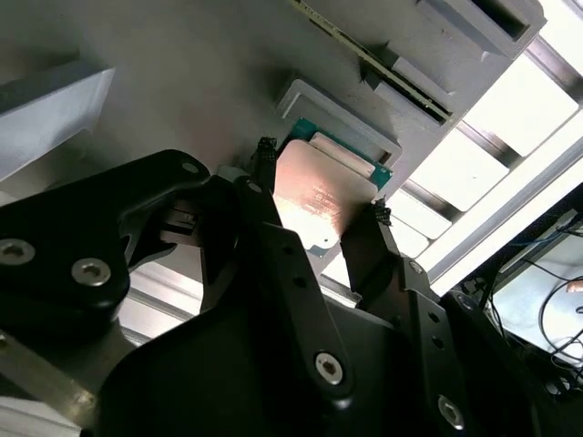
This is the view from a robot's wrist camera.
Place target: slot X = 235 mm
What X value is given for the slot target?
235 mm
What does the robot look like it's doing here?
It seems to be inserting or removing a chip-like part with a metal lid at a grey fixture.
depth of the cpu seen at (315, 200)
Tell me briefly.
Its depth is about 146 mm.
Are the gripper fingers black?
Yes, the gripper fingers are black.
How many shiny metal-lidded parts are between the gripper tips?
There is one.
